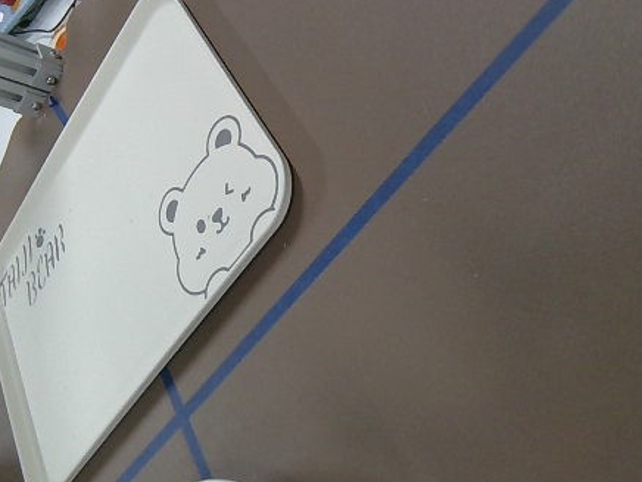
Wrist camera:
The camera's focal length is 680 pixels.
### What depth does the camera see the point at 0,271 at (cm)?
about 68.1 cm

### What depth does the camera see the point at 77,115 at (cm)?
about 60.0 cm

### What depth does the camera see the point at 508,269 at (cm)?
about 31.8 cm

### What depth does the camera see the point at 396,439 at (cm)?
about 34.3 cm

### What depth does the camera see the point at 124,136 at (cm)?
about 55.7 cm

